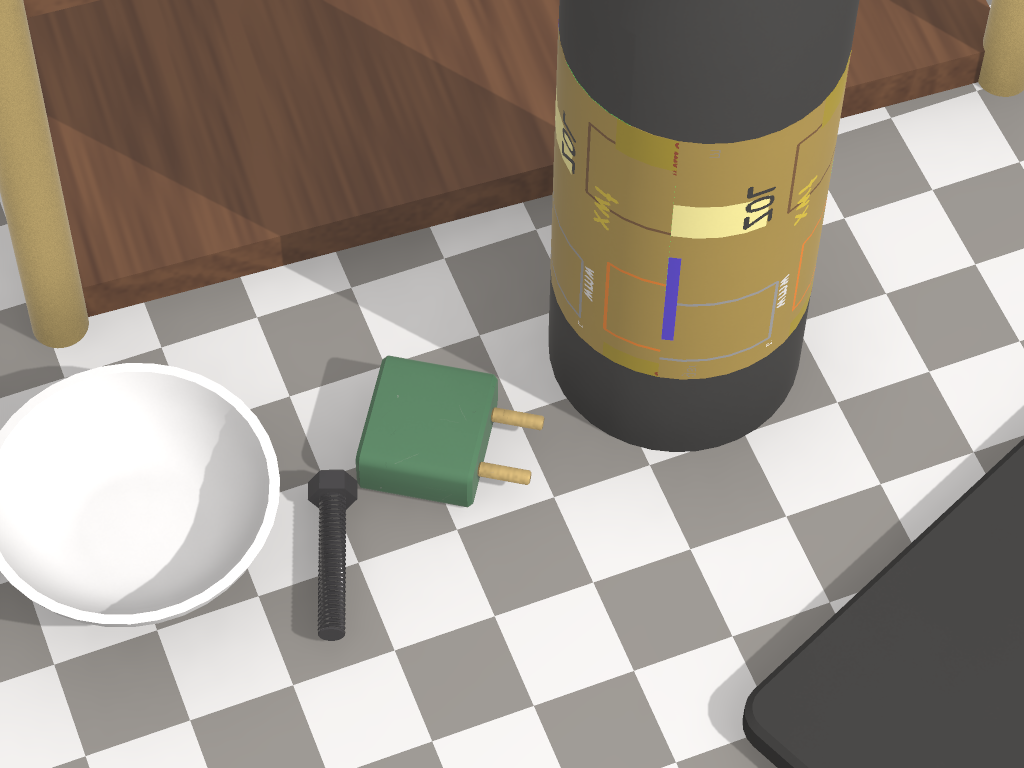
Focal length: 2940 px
Query: What's the z-distance of the bolt @ 332,546 from the camera?
Result: 839 millimeters.
Query: The bolt @ 332,546 from the spot at 807,748, distance?
Result: 147 millimeters.
Query: What distance separates the spot at 98,390 from the camera?
Result: 854 millimeters.
